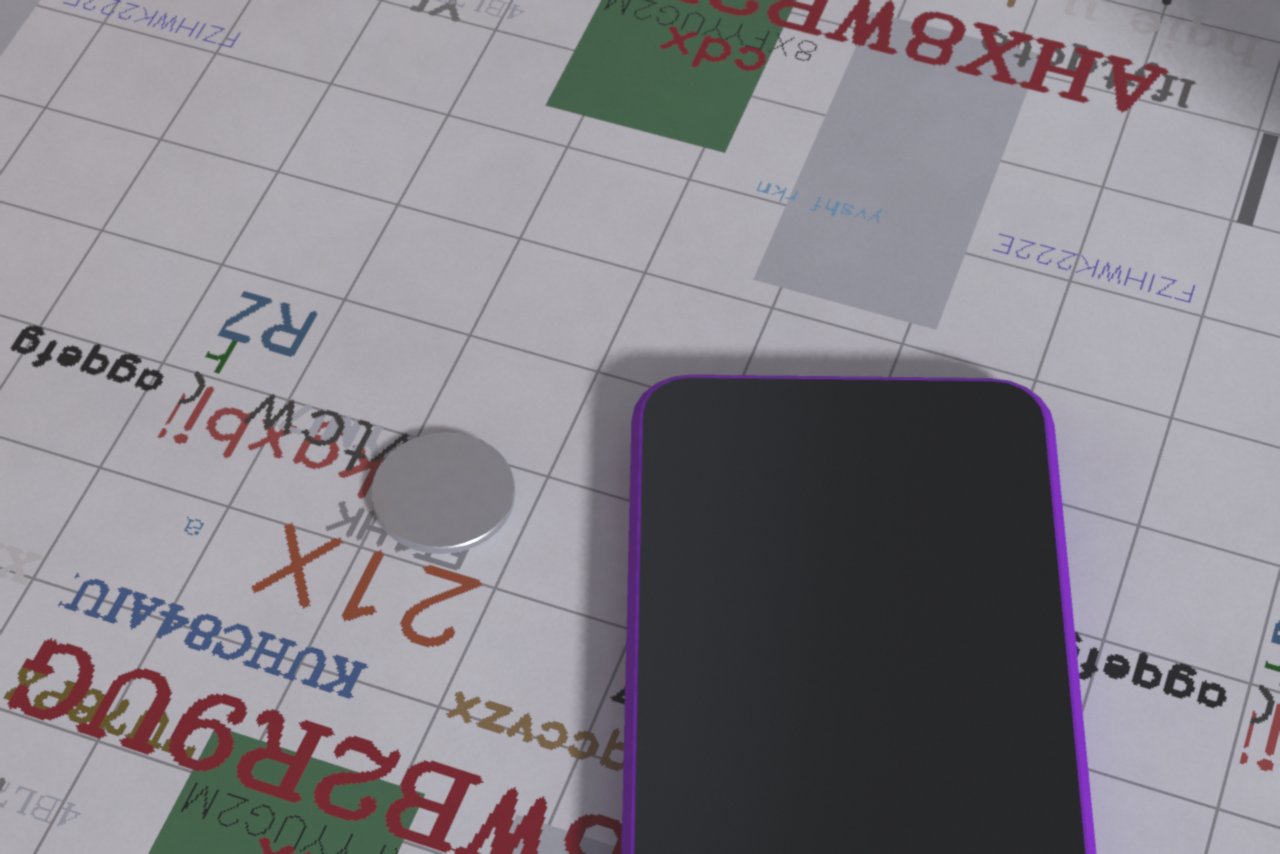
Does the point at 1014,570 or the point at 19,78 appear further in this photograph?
the point at 19,78

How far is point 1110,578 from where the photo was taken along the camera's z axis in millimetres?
448

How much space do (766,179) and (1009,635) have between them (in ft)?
0.372

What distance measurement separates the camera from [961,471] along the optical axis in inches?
17.76

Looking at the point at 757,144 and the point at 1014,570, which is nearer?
the point at 1014,570

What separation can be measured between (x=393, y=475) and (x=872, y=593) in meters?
0.086

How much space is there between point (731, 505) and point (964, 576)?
41mm

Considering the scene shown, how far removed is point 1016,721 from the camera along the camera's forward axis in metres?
0.421

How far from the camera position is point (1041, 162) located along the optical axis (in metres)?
0.505

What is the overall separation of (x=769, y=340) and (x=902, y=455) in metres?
0.039

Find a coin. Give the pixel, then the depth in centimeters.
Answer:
[443, 493], 45.6 centimeters

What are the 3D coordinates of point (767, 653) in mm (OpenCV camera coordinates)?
(21, 36, 429)

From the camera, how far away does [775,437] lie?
1.494 ft

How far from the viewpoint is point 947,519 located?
0.445 m

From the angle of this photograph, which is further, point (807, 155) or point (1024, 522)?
point (807, 155)

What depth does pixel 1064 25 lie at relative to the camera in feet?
1.730

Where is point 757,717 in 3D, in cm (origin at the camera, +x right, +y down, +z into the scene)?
(1.9, 4.6, 42.2)

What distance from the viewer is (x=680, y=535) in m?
0.443
